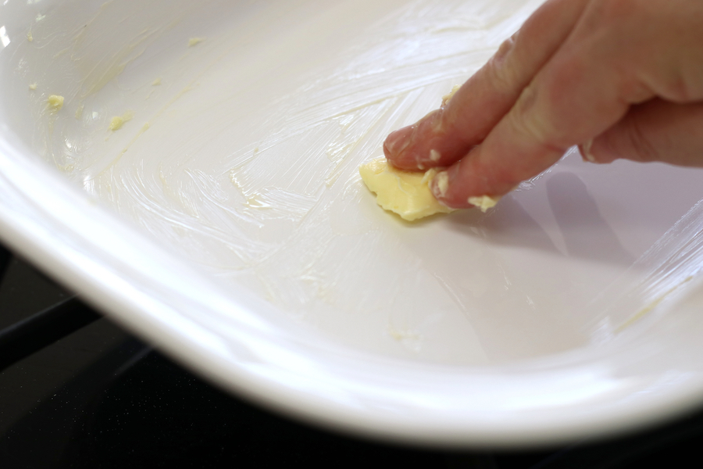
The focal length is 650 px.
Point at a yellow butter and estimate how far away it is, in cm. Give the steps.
Position in the image: (401, 190)
Opposite edges: (359, 166), (447, 213)
Apparent span = sqrt((447 - 359)^2 + (213 - 166)^2) = 100 px
Physical span: about 3.0 cm
Distance = focal length * physical span / apparent span = 650 * 3.0 / 100 = 19.5 cm
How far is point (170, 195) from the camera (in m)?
0.19
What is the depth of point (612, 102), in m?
0.15
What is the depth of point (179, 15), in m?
0.24
